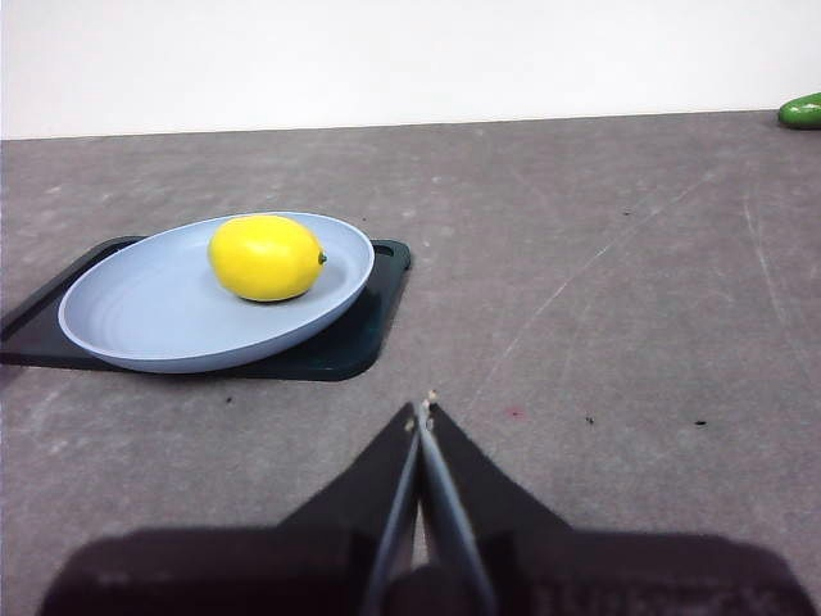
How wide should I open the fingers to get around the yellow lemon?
around 0.073 m
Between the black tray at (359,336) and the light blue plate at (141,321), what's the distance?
around 0.148 m
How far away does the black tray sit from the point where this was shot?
around 0.361 m
